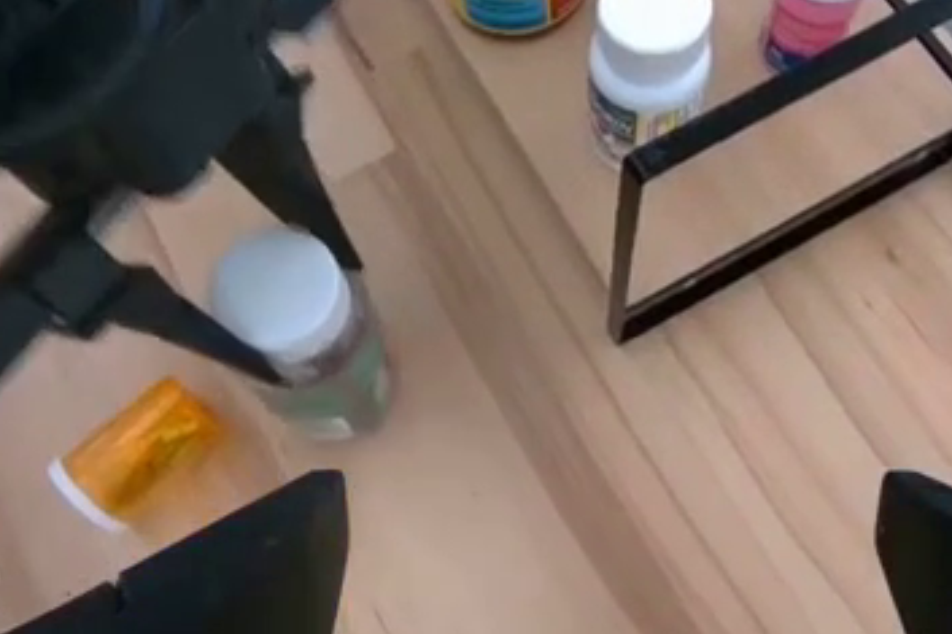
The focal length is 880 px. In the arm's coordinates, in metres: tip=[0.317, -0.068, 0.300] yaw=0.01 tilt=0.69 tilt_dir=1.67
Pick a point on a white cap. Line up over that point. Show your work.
White cap: pixel (311, 346)
Where the gripper would land: (615, 613)
Offset right in the picture ≈ -0.110 m
Offset up in the picture ≈ 0.089 m
Picture right, in the arm's axes = (cos(yaw), sin(yaw)) = (cos(0.01), sin(0.01)) = (1.000, 0.010)
Picture up, in the arm's axes = (-sin(yaw), cos(yaw)) = (-0.010, 1.000)
Move = offset right · picture right + offset up · picture up = -0.110 · (1.000, 0.010) + 0.089 · (-0.010, 1.000) = (-0.111, 0.088) m
New position = tip + move = (0.317, -0.068) + (-0.111, 0.088) = (0.206, 0.020) m
Distance to move = √((-0.111)² + 0.088²) = 0.142 m
Already lined up (within 0.02 m)? 0.142 ≥ 0.02, so no
